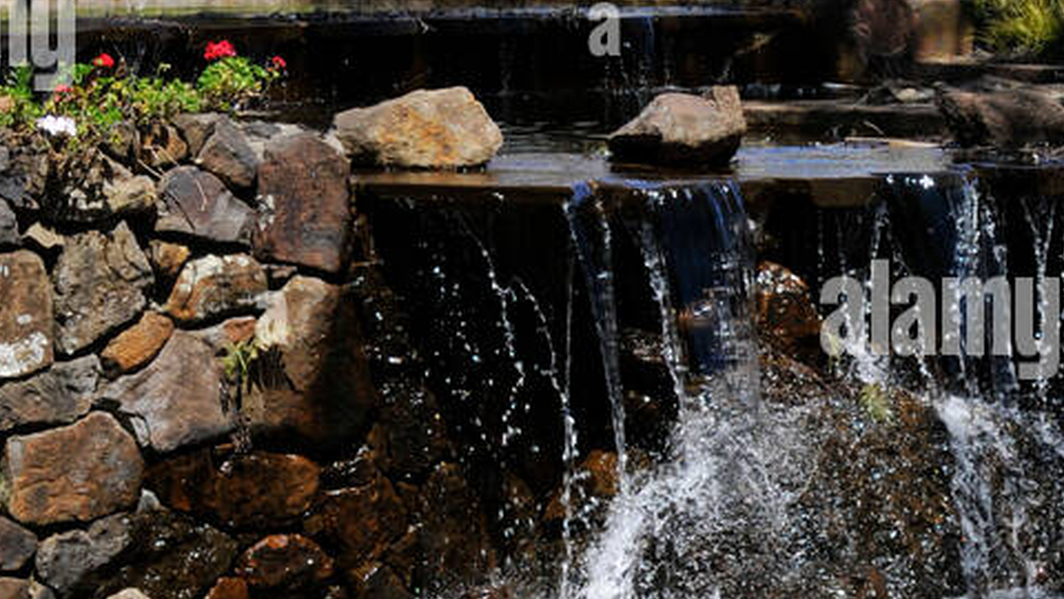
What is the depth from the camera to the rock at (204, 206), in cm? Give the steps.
Edges: (154, 217), (254, 217)
True size across the line of sight ≈ 37.3 cm
Size in pixels = 254 - 154 = 100 px
Focal length ≈ 3180 px
Distance = focal length × true size / size in pixels = 3180 × 37.3 / 100 = 1186.1 cm
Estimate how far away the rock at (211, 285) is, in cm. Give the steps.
Edges: (167, 296), (269, 279)
True size across the line of sight ≈ 38.7 cm
Size in pixels = √((269 - 167)² + (296 - 279)²) = 103 px
Distance = focal length × true size / size in pixels = 3180 × 38.7 / 103 = 1194.8 cm
